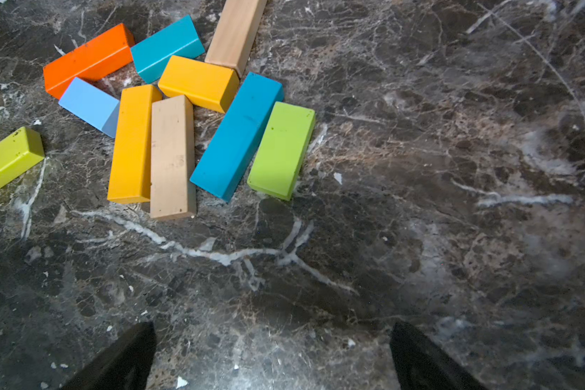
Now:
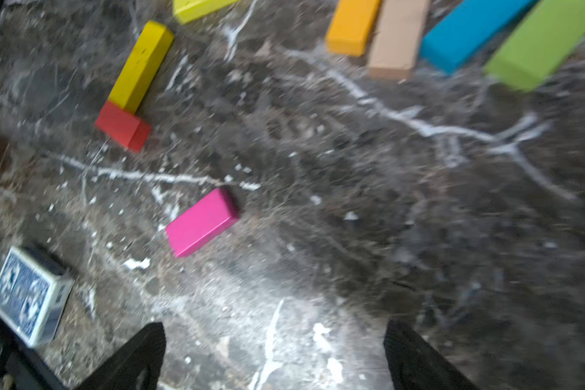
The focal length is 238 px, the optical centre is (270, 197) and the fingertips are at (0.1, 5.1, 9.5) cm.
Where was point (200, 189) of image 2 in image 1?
out of view
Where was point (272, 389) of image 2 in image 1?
out of view
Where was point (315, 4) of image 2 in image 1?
[101, 158]
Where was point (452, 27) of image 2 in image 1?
[209, 163]
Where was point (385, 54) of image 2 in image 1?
[162, 204]
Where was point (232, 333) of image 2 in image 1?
out of view
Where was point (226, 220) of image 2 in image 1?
out of view
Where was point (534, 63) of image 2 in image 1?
[274, 183]
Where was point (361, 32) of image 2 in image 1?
[137, 185]
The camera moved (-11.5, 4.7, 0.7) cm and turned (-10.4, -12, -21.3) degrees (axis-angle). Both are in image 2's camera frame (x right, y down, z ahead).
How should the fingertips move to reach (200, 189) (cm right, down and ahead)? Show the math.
In image 1: out of view, so can't triangulate
Depth ≈ 22.2 cm
Right of the camera = (x − centre x) × depth ÷ focal length = (200 − 270) × 22.2 ÷ 238 = -6.5 cm
Down from the camera = (y − centre y) × depth ÷ focal length = (189 − 197) × 22.2 ÷ 238 = -0.7 cm
From the fingertips = (right, down, depth) − fingertips = (-6.5, -0.7, 22.2) − (0.1, 5.1, 9.5) = (-6.6, -5.8, 12.7) cm
Between the fingers? no
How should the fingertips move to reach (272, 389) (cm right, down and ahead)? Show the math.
In image 1: out of view, so can't triangulate
Depth ≈ 17.6 cm
Right of the camera ≈ 0.1 cm
Down from the camera ≈ 13.3 cm
From the fingertips = (right, down, depth) − fingertips = (0.1, 13.3, 17.6) − (0.1, 5.1, 9.5) = (0.0, 8.2, 8.1) cm
Between the fingers? no
